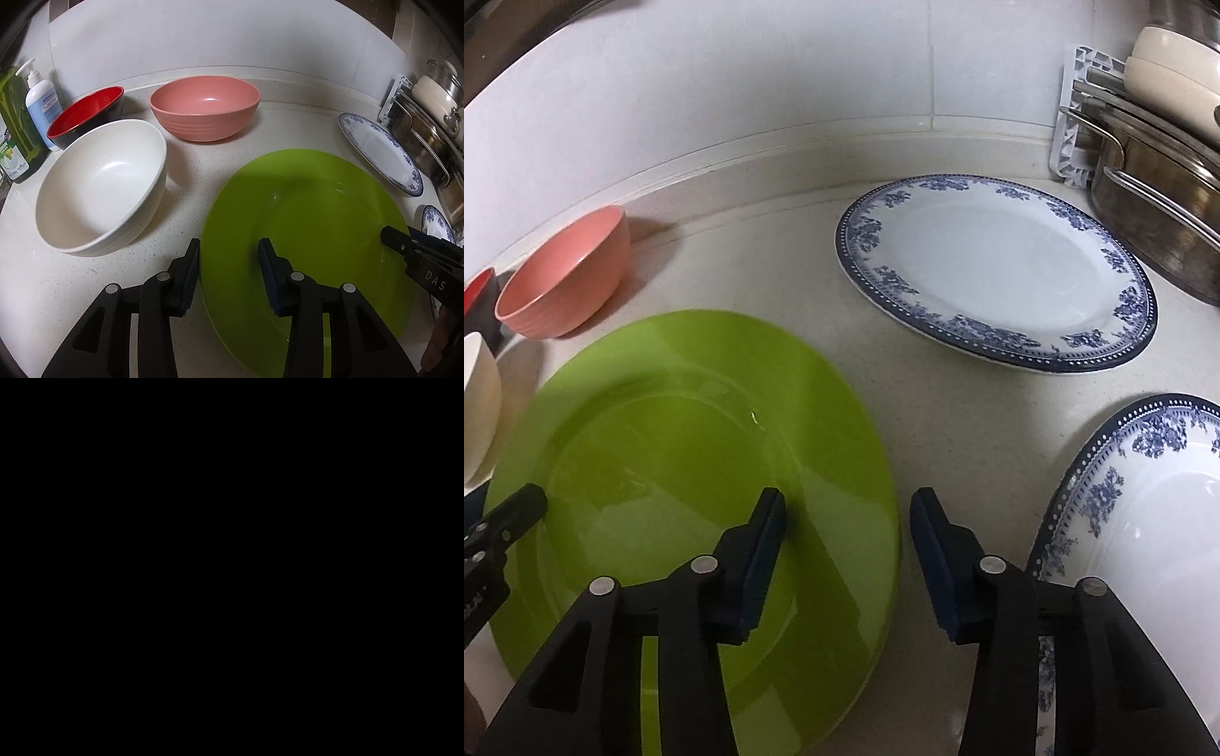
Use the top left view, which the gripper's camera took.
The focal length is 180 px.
closest between the pink bowl at x=204, y=107 and the white bowl at x=98, y=186 ... the white bowl
closest between the surface at x=260, y=271 and the large green plate at x=313, y=220 ... the surface at x=260, y=271
closest between the surface at x=181, y=292 and the surface at x=158, y=58 ... the surface at x=181, y=292
